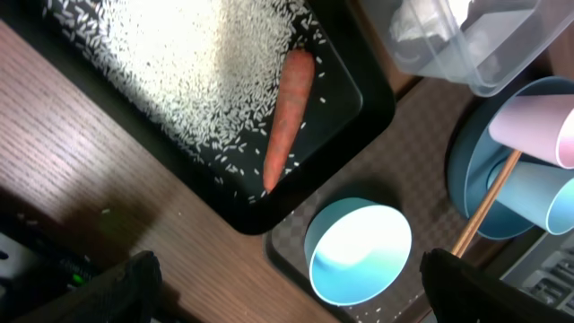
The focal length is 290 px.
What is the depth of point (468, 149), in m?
0.316
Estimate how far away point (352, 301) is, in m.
0.318
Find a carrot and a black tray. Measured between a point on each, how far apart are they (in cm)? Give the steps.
Carrot: pixel (298, 73), depth ≈ 24.0 cm
Black tray: pixel (345, 121), depth ≈ 29.9 cm
Gap in the image plane ≈ 6.0 cm
Depth gap = 29.9 - 24.0 = 5.9 cm
Straight-line distance = √(gap in the image plane² + depth gap²) = √(6.0² + 5.9²) = 8.4 cm
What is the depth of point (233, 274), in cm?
31.6
